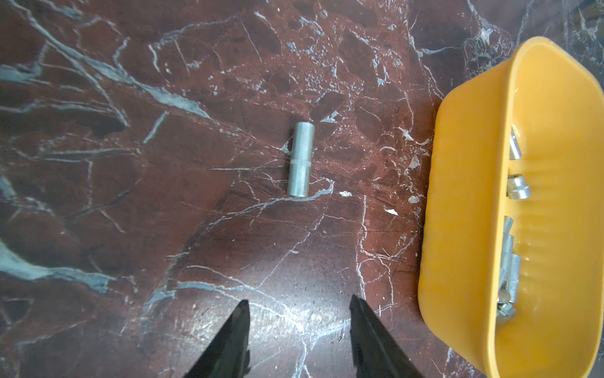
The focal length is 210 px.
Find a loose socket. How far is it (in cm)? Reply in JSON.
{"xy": [301, 159], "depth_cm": 14.3}
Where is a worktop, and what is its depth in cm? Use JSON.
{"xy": [131, 196], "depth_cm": 12.0}
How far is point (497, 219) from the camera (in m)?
0.134
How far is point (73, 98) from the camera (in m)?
0.111
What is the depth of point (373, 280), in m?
0.178
